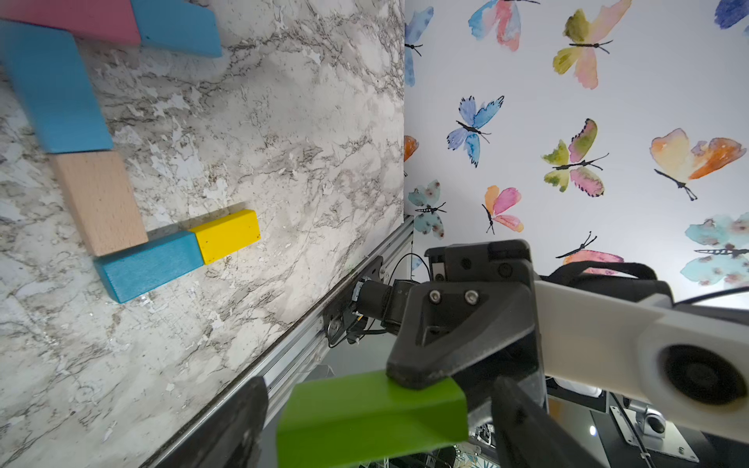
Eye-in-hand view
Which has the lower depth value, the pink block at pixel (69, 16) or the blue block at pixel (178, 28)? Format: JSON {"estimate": "pink block"}
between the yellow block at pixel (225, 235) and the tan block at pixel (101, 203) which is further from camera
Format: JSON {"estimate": "yellow block"}
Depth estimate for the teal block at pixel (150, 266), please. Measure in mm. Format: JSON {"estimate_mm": 199}
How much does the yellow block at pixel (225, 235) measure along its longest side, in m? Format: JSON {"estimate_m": 0.058}
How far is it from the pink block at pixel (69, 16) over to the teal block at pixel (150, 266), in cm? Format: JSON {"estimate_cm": 14.5}
